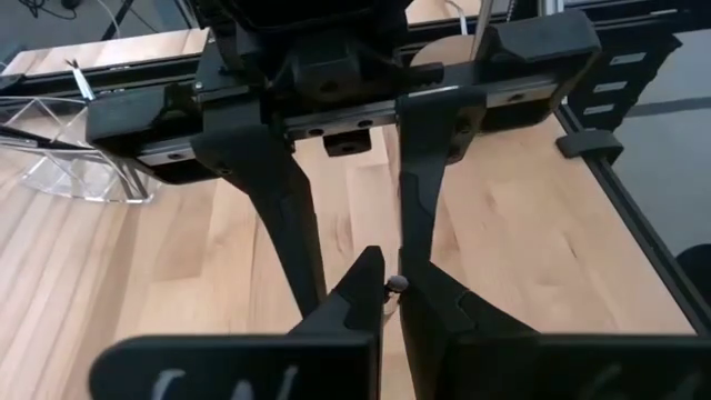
Depth to the surface at (x=528, y=378), please. In m, please.
=> 0.038 m
How far away does the surface at (x=49, y=255) sit from the point where this was shot (m)?
=> 0.347 m
Which is nearer to us in this shot, the surface at (x=692, y=181) or the surface at (x=97, y=201)?
=> The surface at (x=97, y=201)
Relative to the camera, is the surface at (x=651, y=261) farther off than the surface at (x=177, y=78)?
=> Nope
Work out how far the surface at (x=142, y=231) is from the camera's viewpoint. In m, please.
=> 0.354 m
If I drew a straight line from the surface at (x=97, y=201) to the surface at (x=528, y=378), how long would it be (m)?
=> 0.456 m
What is the direct line distance between the surface at (x=692, y=181) and the surface at (x=49, y=255) (m)?
=> 1.765 m
What is the distance between the surface at (x=651, y=261) and the surface at (x=177, y=78), measured point to point (m)?
=> 0.561 m
